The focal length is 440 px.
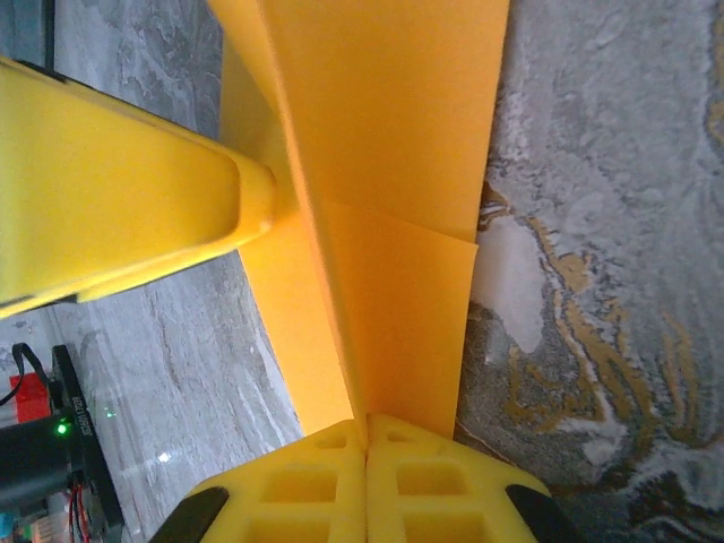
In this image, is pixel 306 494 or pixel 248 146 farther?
pixel 248 146

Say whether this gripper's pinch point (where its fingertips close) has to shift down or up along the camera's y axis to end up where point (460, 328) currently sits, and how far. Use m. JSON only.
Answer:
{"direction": "up", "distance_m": 0.026}

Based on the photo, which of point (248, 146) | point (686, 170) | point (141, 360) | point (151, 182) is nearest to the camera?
point (686, 170)

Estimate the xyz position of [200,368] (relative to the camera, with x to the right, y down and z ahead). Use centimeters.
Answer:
(-6.3, 3.7, 17.1)

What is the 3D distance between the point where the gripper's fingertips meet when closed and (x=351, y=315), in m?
0.027

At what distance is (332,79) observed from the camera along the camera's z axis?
8.5cm

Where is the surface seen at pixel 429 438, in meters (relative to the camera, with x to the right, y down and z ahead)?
(0.012, 0.030, 0.078)

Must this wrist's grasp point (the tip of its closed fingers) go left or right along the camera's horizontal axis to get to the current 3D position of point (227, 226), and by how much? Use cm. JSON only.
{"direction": "left", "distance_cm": 2.8}

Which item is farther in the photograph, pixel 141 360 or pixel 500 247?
pixel 141 360

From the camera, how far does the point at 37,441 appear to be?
1.105 feet

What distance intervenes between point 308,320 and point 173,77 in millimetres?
117

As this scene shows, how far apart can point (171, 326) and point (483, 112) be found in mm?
167

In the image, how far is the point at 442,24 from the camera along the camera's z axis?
7.1 centimetres

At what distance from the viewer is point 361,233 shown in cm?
8.7

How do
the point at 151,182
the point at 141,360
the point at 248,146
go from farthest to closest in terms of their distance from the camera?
the point at 141,360 → the point at 248,146 → the point at 151,182

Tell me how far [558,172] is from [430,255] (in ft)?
0.081

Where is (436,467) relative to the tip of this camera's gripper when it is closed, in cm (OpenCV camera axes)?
(1.1, -0.4, -2.3)

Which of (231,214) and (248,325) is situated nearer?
(231,214)

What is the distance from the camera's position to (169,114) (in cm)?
17.2

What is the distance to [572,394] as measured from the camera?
2.58 inches

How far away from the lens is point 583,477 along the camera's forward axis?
0.214 feet

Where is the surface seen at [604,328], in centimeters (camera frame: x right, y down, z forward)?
(3.4, 0.8, 6.1)

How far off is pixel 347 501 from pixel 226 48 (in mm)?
127

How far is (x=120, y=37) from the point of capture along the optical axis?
0.684 feet

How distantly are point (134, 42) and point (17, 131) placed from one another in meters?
0.164

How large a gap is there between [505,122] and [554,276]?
0.083ft

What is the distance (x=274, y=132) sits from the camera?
114 millimetres
